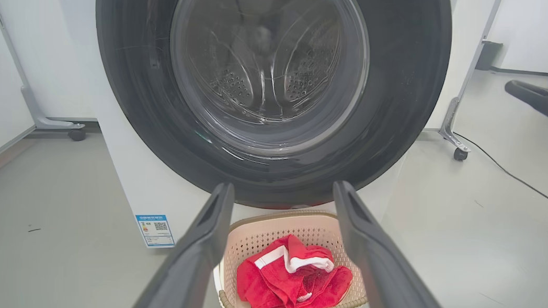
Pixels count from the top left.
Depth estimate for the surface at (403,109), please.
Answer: 32.2 centimeters.
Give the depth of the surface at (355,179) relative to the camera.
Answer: 37.5 centimeters.
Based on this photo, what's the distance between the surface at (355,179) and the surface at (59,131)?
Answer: 103.7 centimeters.
